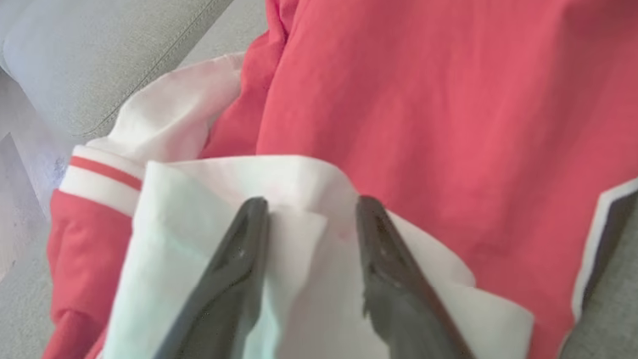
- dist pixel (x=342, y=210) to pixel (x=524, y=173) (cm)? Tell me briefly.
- Best guess: 5.1 centimetres.
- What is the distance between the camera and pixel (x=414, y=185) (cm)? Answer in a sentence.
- The depth is 12.7 centimetres.
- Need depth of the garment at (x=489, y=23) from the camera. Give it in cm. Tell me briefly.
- 13.9 centimetres from the camera.
